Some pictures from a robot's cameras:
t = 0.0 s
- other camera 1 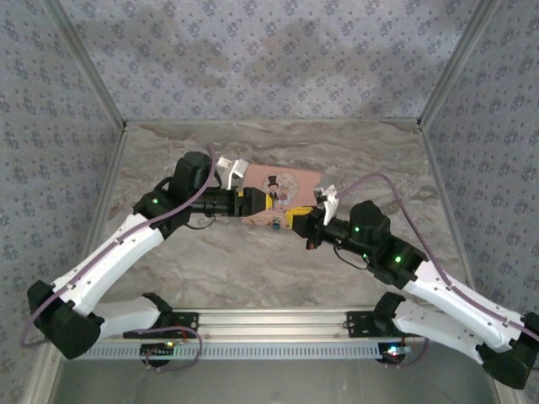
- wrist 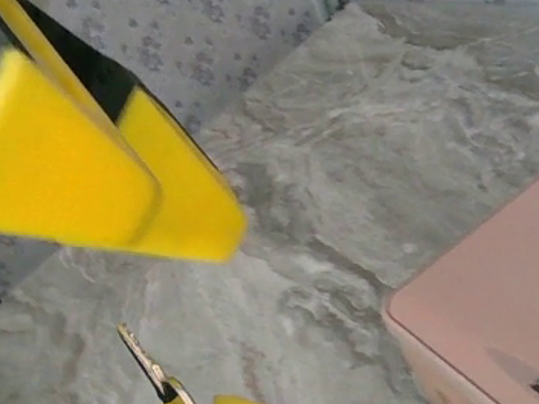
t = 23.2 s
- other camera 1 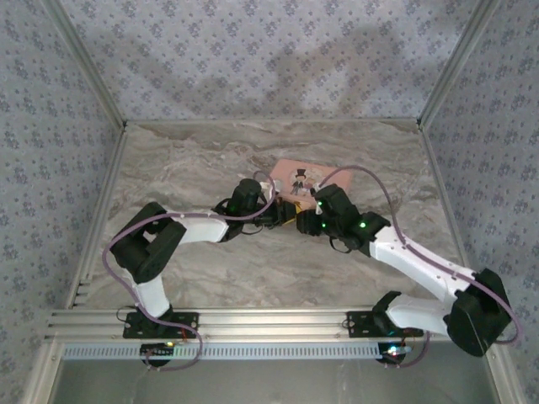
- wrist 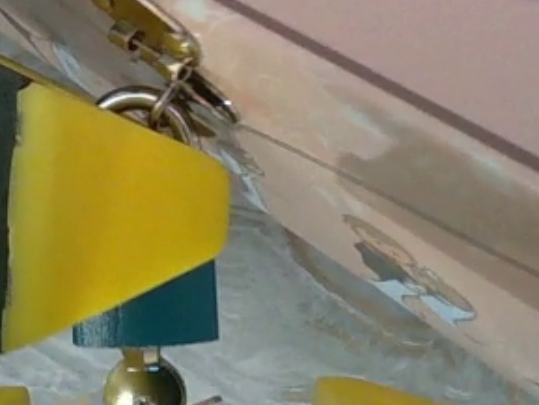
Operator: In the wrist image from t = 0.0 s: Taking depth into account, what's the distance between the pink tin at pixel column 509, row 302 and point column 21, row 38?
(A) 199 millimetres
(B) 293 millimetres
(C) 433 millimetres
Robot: B
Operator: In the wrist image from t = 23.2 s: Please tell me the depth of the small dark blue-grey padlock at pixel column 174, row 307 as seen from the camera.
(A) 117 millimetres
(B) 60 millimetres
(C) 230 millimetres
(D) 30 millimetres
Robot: A
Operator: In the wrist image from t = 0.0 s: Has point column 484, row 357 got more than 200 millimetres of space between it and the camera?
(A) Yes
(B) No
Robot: A
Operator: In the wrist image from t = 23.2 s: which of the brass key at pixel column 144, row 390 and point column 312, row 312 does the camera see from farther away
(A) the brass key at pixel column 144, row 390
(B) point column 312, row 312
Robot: B
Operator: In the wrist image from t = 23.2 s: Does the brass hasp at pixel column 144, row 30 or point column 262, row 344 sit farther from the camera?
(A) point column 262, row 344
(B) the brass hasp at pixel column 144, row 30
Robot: A
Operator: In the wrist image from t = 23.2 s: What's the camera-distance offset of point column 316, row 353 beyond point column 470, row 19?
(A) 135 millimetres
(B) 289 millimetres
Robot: A
